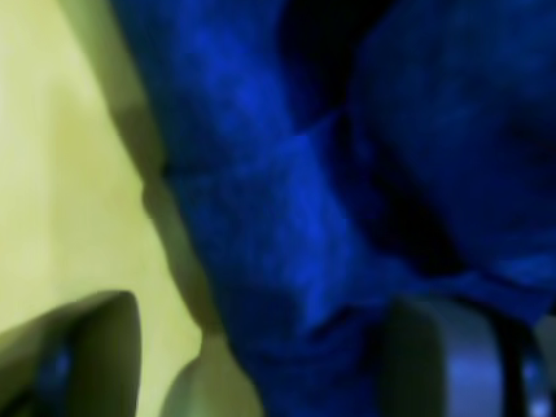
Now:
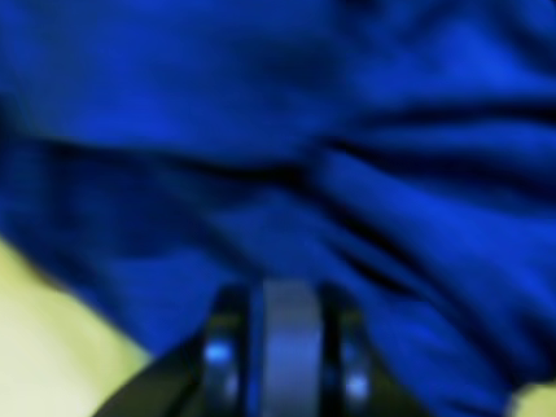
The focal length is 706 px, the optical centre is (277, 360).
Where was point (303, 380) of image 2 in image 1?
moved
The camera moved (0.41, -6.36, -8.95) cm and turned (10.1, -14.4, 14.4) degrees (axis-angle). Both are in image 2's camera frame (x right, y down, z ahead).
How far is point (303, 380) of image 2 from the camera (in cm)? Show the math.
In image 1: it moved, so can't triangulate
Estimated depth ≈ 9.2 cm
